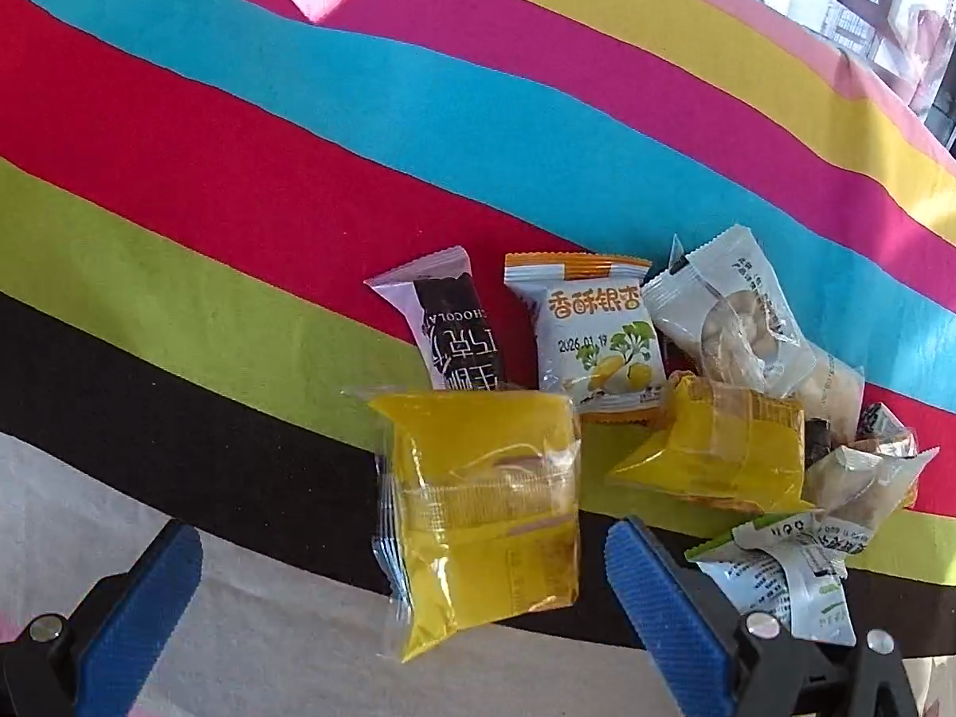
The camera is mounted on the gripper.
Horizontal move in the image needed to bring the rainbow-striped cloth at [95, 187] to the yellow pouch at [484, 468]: right.
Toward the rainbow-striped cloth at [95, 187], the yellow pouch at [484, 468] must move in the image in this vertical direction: up.
